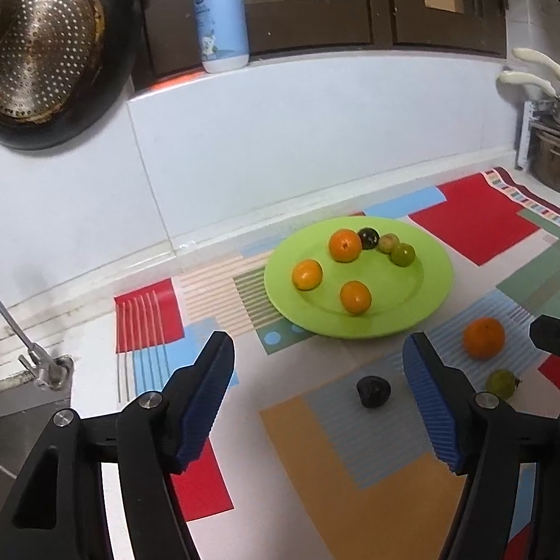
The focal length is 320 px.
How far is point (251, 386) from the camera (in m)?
0.274
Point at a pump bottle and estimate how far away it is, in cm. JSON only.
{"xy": [220, 13], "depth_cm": 27.6}
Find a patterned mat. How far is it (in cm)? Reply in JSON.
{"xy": [375, 476], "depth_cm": 19.6}
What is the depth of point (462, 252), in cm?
40.1
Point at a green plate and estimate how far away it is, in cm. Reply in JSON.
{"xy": [432, 287], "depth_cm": 33.5}
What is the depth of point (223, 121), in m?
0.344
